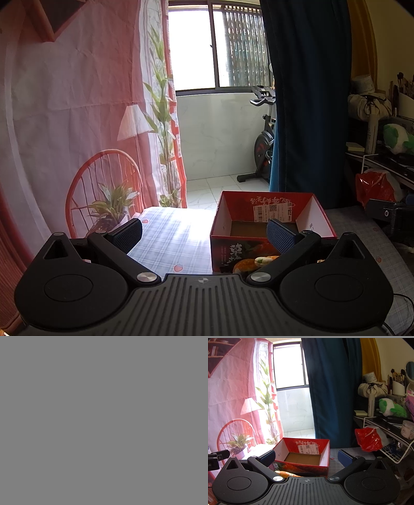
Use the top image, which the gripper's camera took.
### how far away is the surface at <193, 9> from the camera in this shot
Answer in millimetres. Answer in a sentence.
The distance from the camera to the surface at <193, 9> is 1709 millimetres.

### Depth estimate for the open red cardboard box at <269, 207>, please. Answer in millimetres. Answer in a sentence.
The estimated depth of the open red cardboard box at <269, 207> from the camera is 598 millimetres.

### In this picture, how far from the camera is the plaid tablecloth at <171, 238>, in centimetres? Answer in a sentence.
Along the camera's viewing axis, the plaid tablecloth at <171, 238> is 60.9 centimetres out.

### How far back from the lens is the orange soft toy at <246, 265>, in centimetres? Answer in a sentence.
The orange soft toy at <246, 265> appears at a camera distance of 37.4 centimetres.

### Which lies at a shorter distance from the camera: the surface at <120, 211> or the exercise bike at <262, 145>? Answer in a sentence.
Weighing the surface at <120, 211> against the exercise bike at <262, 145> for camera distance, the nearer is the surface at <120, 211>.

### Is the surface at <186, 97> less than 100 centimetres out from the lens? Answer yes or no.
No.

